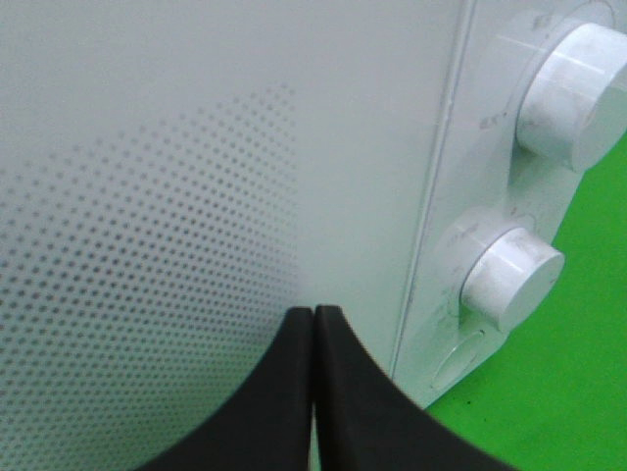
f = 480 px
Q1. Can you see whether point (x=442, y=442) or point (x=577, y=160) is farther from the camera?
A1. Point (x=577, y=160).

Q2. Would you say point (x=622, y=264) lies more than 72cm from where the camera is? (yes/no)
A2. No.

Q3. Is the separation between point (x=100, y=325) and the camera under 6cm? (yes/no)
A3. No.

Q4. Is point (x=553, y=126) nearer the camera than point (x=90, y=304) is? (yes/no)
A4. No.

Q5. depth from camera for point (x=143, y=229)
A5. 8.4cm.

Q6. What's the straight distance from point (x=100, y=325) over to point (x=143, y=229)?
A6. 2.0cm.

Q7. distance point (x=442, y=442) and point (x=90, y=304)
A7. 6.1cm.

